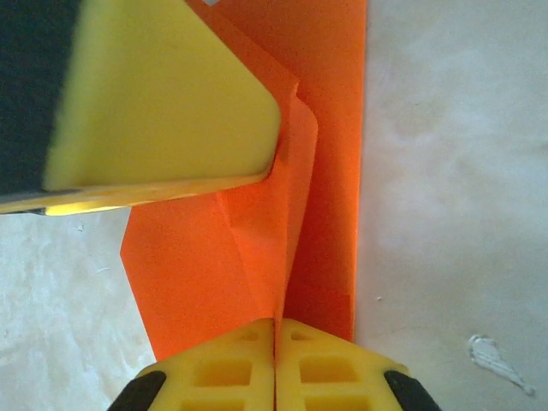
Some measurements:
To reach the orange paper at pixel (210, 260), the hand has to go left.
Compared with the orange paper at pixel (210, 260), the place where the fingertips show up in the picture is lower.
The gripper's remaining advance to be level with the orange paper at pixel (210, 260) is 3 cm.
